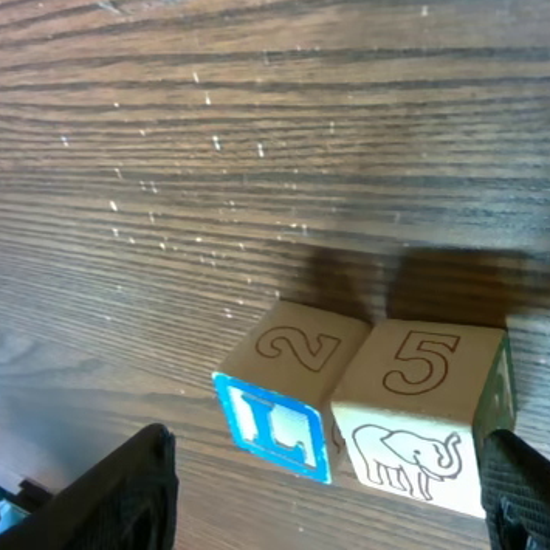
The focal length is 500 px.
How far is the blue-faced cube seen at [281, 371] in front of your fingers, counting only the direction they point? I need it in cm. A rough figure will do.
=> Something like 3 cm.
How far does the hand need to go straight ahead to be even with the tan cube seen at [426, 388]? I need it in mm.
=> The tan cube seen at [426, 388] is 11 mm ahead.
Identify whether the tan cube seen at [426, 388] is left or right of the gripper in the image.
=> That's right.
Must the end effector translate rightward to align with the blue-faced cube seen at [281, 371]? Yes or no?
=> No.
